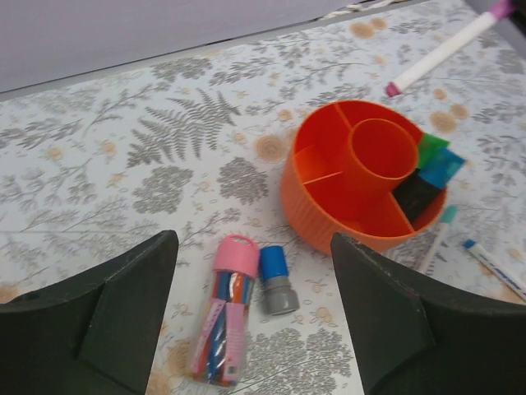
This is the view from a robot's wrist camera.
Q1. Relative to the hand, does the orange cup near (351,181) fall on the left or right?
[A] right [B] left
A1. A

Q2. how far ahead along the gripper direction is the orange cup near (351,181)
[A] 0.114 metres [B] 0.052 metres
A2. A

